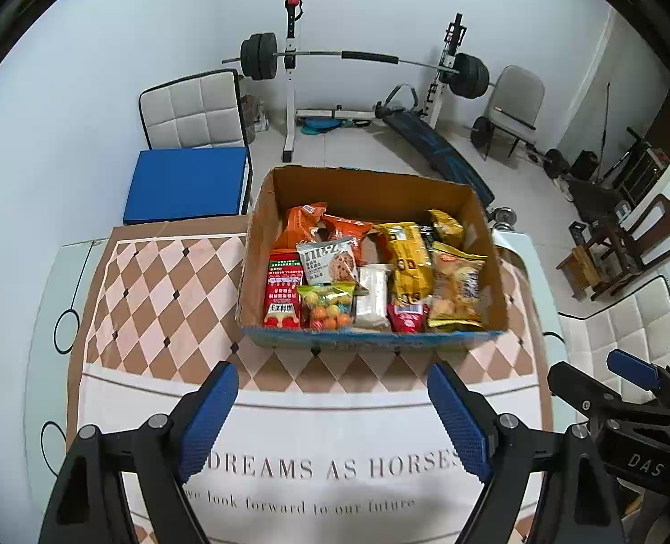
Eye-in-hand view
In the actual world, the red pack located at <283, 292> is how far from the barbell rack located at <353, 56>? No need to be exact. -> Approximately 1559 mm.
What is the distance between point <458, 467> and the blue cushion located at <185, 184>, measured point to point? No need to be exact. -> Approximately 1035 mm.
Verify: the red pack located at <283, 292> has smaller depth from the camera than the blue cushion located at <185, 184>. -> Yes.
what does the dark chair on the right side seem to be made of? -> wood
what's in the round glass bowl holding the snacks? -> the snacks are in a rectangular cardboard box, not a round glass bowl.
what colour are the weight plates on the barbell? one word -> black
